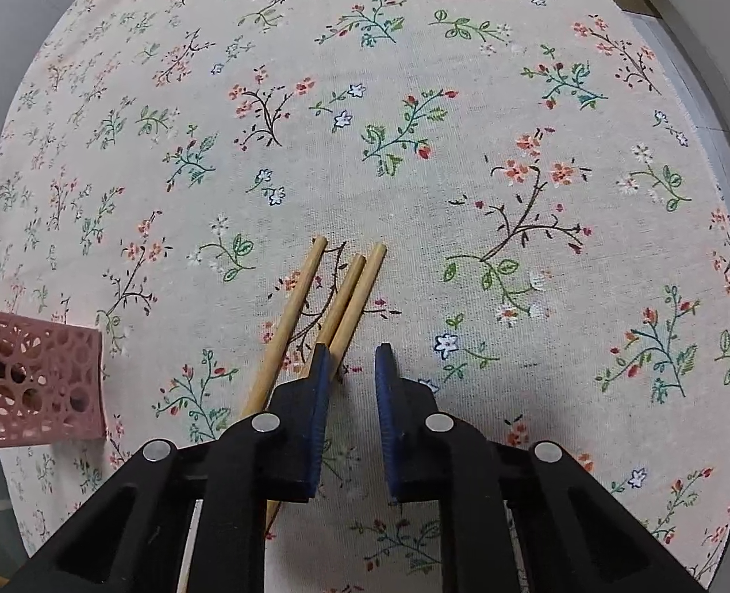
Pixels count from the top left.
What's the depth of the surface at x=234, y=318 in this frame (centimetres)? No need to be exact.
15 centimetres
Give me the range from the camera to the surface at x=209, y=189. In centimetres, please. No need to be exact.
16 centimetres
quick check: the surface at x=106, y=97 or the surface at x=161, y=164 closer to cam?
the surface at x=161, y=164
